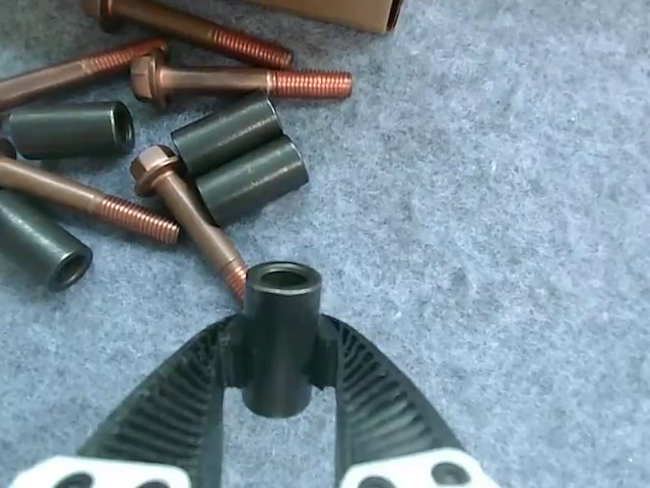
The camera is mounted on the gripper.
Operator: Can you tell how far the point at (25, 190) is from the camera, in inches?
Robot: 5.9 inches
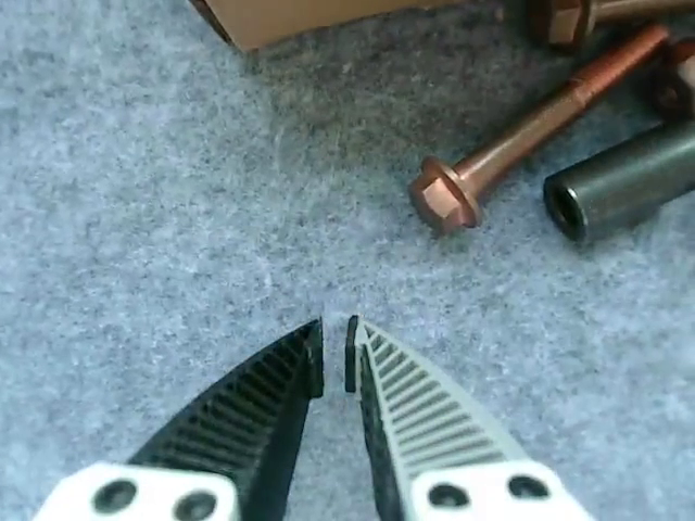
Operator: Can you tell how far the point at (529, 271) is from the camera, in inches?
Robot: 4.9 inches
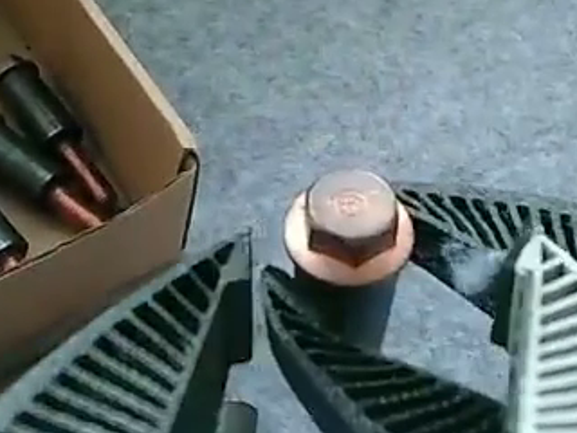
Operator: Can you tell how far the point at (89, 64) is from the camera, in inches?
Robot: 10.3 inches
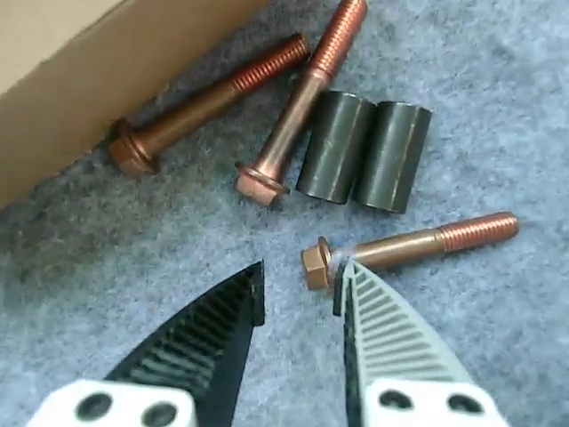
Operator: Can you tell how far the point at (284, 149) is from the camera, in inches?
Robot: 5.1 inches
